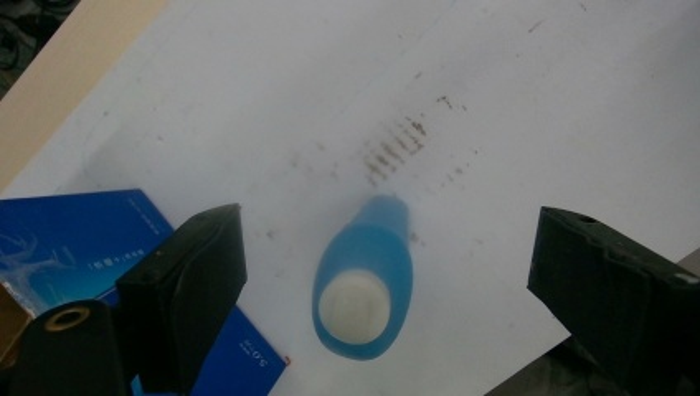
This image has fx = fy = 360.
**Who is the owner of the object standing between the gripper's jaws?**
The photo does not show who owns it, so I cannot tell.

**Is the bottle at (364, 286) further away from the camera than the point at (75, 236)?**
no

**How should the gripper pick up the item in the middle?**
Grip its sides gently and keep it upright.

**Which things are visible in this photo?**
A bottle, blue printed packaging, a white surface and gripper jaws.

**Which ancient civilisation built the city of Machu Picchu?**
Machu Picchu was built by the Inca civilisation in the fifteenth century.

**Distance between the bottle at (364, 286) and the point at (75, 236) please
A rough figure will do. Use a full sentence.**
The bottle at (364, 286) and the point at (75, 236) are 25 cm apart.

